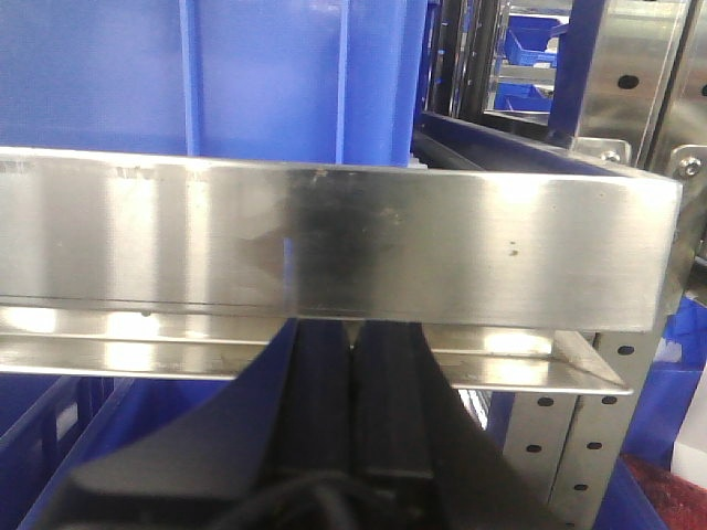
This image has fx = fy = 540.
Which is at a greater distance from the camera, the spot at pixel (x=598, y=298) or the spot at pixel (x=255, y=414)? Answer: The spot at pixel (x=598, y=298) is further.
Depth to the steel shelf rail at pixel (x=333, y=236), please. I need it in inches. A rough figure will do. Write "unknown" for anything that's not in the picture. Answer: Approximately 9 in.
